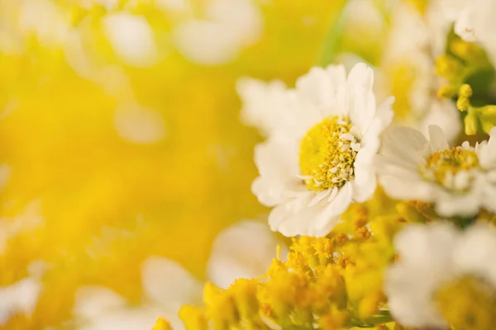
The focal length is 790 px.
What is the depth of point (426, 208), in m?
0.099
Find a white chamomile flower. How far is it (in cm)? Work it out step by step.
Pixel: (316, 146)
Opposite edges: (291, 235), (339, 65)
Size in the image = sqrt((339 - 291)**2 + (235 - 65)**2) = 177 px
Real size ~ 2.5 cm
Distance from the camera = focal length * real size / size in the image = 790 * 2.5 / 177 = 11.2 cm
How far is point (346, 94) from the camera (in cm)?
11.0
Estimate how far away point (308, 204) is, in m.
0.108
